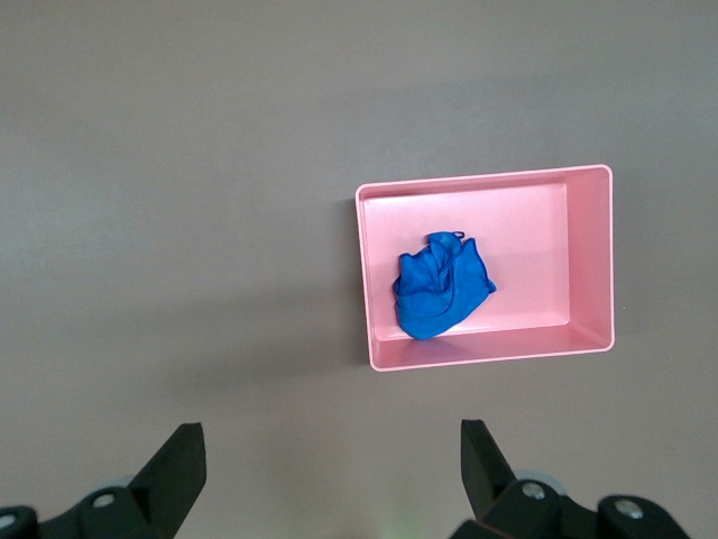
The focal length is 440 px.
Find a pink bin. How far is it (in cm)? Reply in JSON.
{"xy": [540, 224], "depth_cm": 63.9}
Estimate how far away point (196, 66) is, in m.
0.61
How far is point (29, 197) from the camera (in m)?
0.63
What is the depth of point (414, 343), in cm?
64.9
